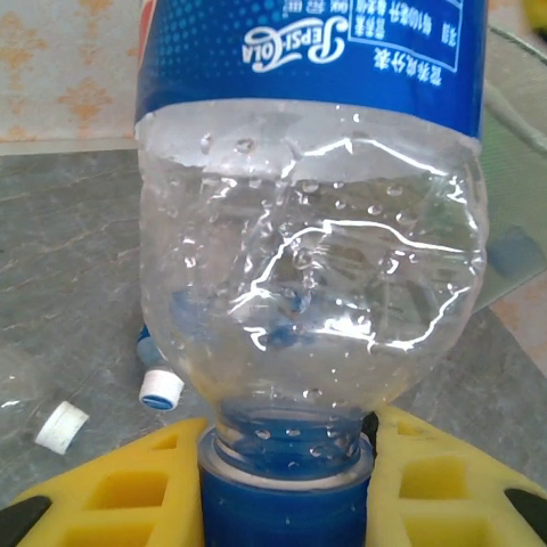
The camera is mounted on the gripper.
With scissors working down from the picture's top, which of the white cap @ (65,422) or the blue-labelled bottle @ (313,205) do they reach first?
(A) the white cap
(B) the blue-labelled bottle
B
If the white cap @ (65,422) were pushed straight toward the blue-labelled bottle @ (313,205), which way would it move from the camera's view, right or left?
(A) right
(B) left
A
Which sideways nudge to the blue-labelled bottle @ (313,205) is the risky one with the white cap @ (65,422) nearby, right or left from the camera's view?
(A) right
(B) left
B
